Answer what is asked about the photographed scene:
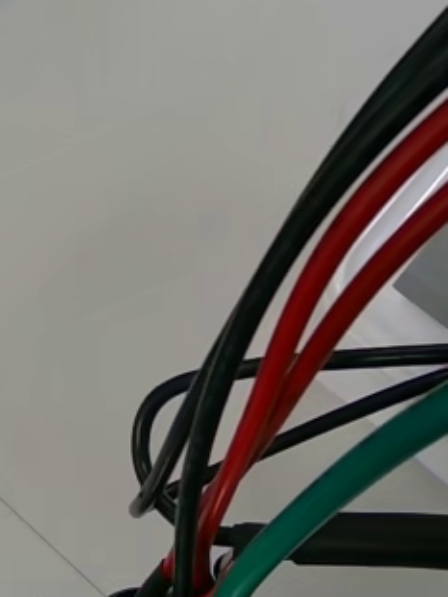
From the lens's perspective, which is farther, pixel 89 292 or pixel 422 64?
pixel 89 292

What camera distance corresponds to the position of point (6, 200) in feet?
1.26

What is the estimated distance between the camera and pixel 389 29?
44.0cm

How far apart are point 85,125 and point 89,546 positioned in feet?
0.71

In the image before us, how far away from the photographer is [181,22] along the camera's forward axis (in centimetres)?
43.3

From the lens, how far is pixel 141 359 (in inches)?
14.18

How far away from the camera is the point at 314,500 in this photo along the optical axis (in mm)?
77

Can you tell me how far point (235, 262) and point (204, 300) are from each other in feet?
0.09

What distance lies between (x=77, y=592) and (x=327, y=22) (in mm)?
332

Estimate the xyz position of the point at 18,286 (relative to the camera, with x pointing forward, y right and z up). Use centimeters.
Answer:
(36.8, -10.2, 0.6)

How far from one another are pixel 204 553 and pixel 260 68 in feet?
1.23

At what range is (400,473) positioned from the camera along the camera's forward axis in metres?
0.34

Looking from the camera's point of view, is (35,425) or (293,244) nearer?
(293,244)

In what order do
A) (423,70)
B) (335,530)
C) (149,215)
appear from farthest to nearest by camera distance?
(149,215), (335,530), (423,70)

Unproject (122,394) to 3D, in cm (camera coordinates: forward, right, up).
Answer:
(35.3, -4.8, -4.6)

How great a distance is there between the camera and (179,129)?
409mm

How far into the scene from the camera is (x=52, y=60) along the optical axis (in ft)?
1.37

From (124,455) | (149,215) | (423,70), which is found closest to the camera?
(423,70)

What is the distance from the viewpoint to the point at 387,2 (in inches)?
17.57

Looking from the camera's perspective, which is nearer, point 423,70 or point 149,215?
point 423,70

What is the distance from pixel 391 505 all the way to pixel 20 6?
0.33m

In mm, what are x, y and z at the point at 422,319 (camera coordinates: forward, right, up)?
(256, 65, -7)

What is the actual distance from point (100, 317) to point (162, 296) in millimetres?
32
